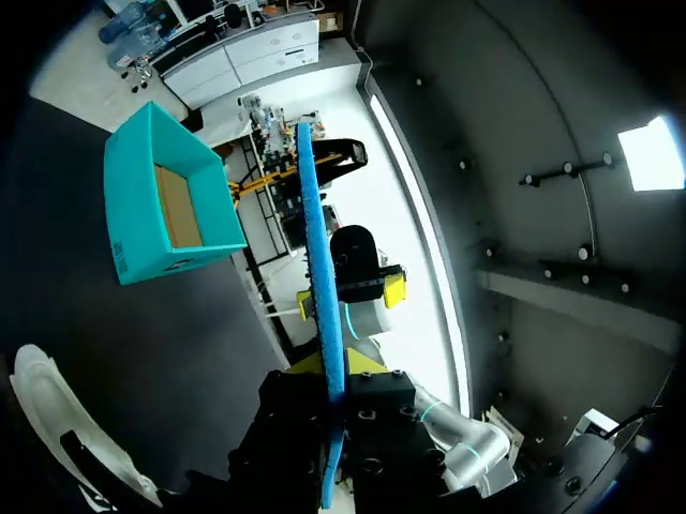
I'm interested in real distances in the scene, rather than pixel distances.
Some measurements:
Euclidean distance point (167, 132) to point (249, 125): 8.2 ft.
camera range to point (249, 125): 7.4 ft.
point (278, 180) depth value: 7.5 ft.
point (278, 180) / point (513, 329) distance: 12.7 ft.
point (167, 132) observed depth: 1.0 ft.
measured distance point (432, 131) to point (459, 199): 3.6 ft.
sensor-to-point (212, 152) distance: 1.7 ft.
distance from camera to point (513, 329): 8.6 ft.
